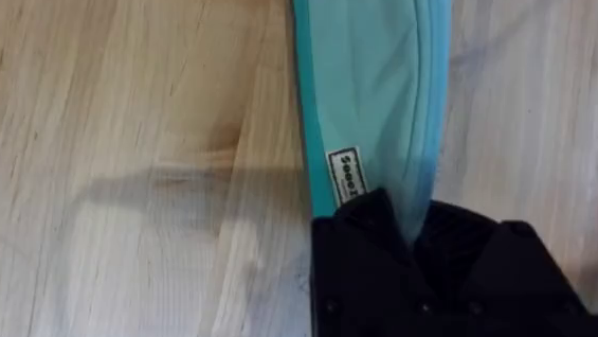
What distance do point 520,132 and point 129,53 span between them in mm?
275

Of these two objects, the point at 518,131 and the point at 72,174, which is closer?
the point at 72,174

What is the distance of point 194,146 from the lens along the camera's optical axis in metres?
0.245

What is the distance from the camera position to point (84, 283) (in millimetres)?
226

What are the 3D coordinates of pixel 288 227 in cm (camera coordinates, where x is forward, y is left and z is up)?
(24.8, 0.7, -3.8)

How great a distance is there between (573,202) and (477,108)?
101 mm

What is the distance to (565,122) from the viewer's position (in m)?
0.289

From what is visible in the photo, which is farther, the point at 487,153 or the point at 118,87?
the point at 487,153

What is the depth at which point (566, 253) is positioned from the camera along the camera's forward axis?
277mm

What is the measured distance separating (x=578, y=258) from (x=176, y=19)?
1.074 ft

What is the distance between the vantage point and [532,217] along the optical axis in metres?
0.275

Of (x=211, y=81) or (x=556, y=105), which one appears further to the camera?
(x=556, y=105)

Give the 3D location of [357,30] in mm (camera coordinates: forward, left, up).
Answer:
(198, -30, 70)

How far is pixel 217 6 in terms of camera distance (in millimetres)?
258

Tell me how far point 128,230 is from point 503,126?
0.870ft

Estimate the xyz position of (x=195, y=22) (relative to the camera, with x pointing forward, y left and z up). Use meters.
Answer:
(0.254, 0.067, 0.094)

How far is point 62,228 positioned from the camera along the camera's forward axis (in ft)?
0.748

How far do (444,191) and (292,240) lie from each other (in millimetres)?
111

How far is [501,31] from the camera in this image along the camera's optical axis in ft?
0.946

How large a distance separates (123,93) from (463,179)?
0.764 feet

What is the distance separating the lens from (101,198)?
233 mm
